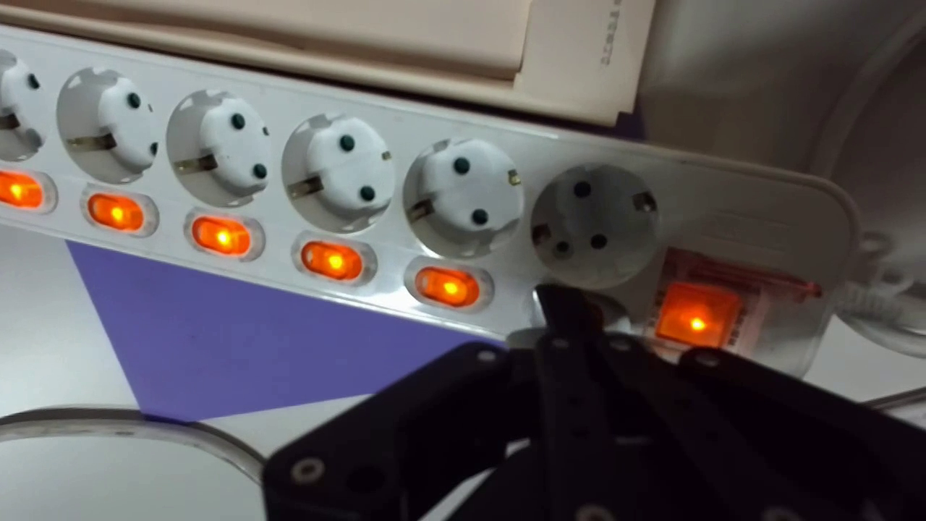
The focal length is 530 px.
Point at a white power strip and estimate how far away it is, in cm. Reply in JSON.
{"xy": [403, 179], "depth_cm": 17.0}
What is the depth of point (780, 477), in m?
0.08
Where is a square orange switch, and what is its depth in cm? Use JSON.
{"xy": [702, 306], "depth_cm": 16.9}
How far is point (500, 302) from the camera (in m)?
0.18
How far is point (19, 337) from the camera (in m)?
0.27
